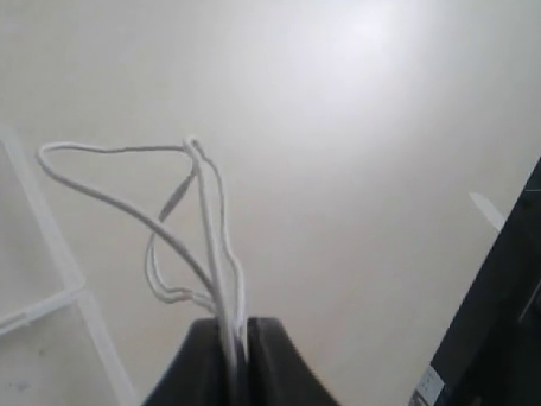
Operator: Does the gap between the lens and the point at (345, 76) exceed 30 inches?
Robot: no
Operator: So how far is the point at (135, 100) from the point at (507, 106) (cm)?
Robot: My estimate is 41.4 centimetres.
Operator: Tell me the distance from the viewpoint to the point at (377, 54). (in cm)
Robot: Depth: 52.0 centimetres.
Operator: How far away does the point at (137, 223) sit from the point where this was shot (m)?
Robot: Somewhere near 0.330 metres.
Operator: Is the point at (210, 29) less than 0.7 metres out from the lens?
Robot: yes
